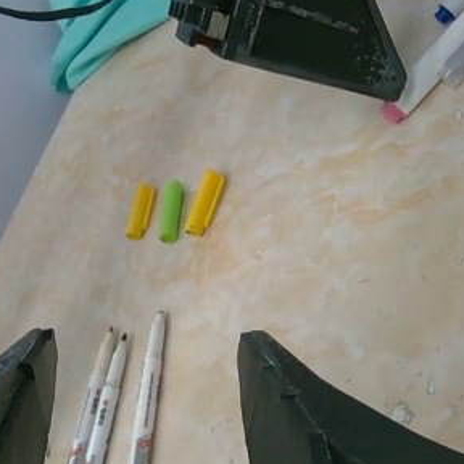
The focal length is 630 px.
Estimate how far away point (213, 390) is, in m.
0.31
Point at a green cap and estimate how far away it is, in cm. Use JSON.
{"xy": [173, 194], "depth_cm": 40.6}
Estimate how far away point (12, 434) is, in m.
0.10
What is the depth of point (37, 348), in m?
0.14
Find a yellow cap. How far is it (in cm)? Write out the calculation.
Pixel: (208, 194)
Edges: (194, 234), (218, 173)
Size in pixels = √((218 - 194)² + (234 - 173)²) = 66 px
Physical size ≈ 4.0 cm
Distance = focal length × physical size / size in pixels = 630 × 4.0 / 66 = 38.2 cm
